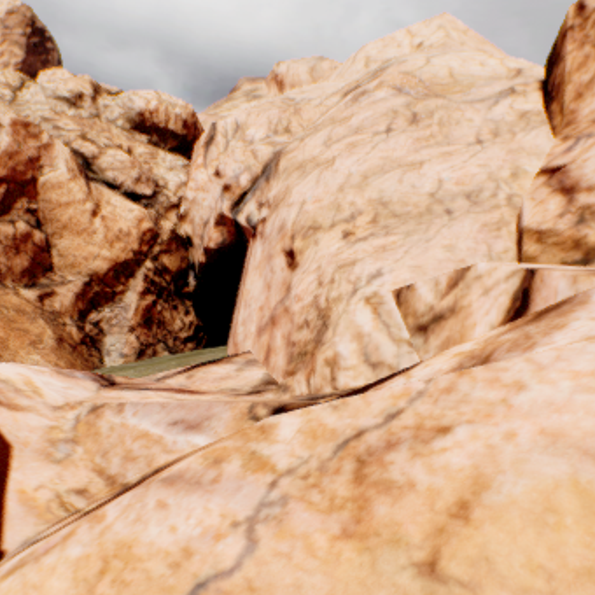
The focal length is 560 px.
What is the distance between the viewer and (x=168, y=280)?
2171 cm

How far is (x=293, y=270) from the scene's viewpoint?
41.1 feet

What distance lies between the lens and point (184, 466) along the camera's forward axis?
6395 mm

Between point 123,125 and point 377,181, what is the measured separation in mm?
13968

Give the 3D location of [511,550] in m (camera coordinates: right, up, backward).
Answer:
(1.47, -1.73, -3.59)

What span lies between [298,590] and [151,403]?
6234mm

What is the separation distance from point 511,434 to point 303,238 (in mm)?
8817

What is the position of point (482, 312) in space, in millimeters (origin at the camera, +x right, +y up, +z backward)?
(2640, -251, -8011)

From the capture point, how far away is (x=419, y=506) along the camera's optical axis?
4276 millimetres

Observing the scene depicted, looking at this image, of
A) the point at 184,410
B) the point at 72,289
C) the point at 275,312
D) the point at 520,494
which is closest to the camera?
the point at 520,494

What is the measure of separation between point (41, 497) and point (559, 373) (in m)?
7.25

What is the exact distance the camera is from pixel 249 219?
56.1 feet

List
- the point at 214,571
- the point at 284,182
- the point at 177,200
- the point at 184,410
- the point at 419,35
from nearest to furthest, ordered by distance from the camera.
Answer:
the point at 214,571
the point at 184,410
the point at 284,182
the point at 177,200
the point at 419,35

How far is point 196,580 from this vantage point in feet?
15.0

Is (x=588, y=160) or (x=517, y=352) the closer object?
(x=517, y=352)

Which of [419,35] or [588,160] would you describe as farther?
[419,35]

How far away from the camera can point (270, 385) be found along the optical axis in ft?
36.9

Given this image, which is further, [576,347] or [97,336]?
[97,336]

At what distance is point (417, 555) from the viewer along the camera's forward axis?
12.7 ft

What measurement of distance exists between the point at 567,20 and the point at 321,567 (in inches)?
562

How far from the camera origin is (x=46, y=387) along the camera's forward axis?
11.3 metres

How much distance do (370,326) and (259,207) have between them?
8.43 m

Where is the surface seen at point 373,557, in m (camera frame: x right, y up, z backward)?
(0.59, -2.02, -4.09)
